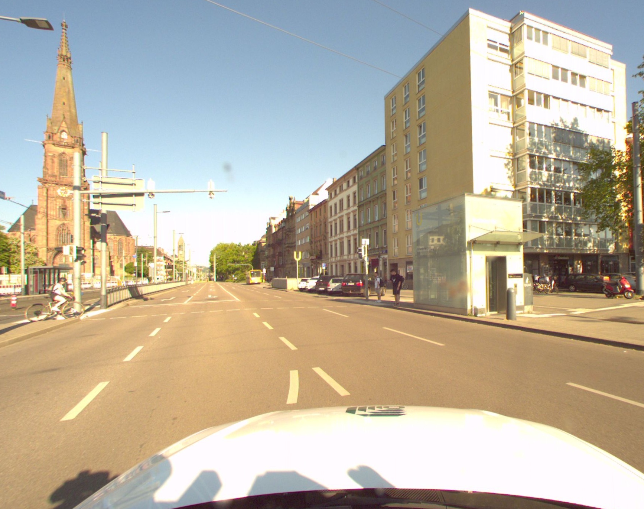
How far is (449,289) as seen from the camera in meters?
12.8

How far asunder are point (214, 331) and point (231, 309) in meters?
6.31

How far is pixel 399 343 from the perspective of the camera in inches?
299

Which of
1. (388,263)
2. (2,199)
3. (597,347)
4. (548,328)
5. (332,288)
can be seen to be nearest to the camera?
(597,347)

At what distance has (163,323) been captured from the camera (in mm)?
12680

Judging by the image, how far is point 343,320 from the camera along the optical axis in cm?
1198

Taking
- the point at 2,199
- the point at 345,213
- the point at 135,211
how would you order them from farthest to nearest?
the point at 345,213, the point at 135,211, the point at 2,199

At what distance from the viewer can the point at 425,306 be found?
14.2 m

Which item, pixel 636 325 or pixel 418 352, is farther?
pixel 636 325

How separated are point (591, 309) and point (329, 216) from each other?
53.8 meters

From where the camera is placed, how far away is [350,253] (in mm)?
54410

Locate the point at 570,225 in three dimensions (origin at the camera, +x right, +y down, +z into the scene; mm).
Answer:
(23140, -2687, 30744)

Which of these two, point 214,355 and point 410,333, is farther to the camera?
point 410,333

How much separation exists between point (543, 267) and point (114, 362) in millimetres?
32401

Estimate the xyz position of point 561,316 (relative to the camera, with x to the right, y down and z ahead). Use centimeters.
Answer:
(823, 208, 1126)

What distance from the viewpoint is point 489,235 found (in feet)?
37.8

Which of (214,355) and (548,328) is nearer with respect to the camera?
(214,355)

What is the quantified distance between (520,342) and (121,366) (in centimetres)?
781

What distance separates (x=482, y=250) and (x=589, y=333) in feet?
16.3

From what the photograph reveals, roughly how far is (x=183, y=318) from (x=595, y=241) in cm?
3391

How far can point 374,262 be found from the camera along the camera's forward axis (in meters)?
44.2

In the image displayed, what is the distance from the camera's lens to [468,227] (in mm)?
12015

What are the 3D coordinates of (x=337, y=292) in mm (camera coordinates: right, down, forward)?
(1338, 2979, 28321)
